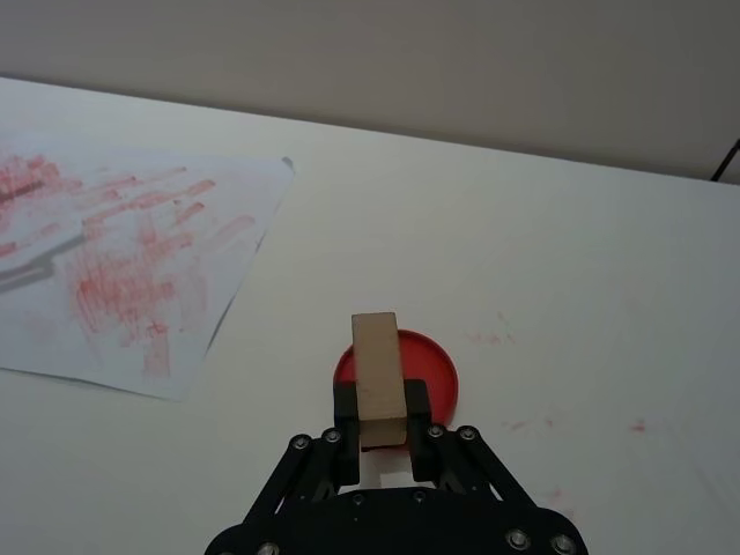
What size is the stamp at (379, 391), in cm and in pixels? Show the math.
Real size ≈ 5.0 cm
Edge pixels: (374, 313), (384, 445)
Size in pixels = √((384 - 374)² + (445 - 313)²) = 132 px
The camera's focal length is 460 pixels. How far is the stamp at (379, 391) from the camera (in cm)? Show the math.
Distance from the camera = focal length · real size / size in pixels = 460 · 5.0 / 132 = 17.4 cm
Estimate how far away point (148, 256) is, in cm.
30.8
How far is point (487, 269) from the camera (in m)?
0.29
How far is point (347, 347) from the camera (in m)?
0.26
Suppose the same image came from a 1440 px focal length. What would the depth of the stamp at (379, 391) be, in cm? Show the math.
Distance from the camera = focal length · real size / size in pixels = 1440 · 5.0 / 132 = 54.5 cm
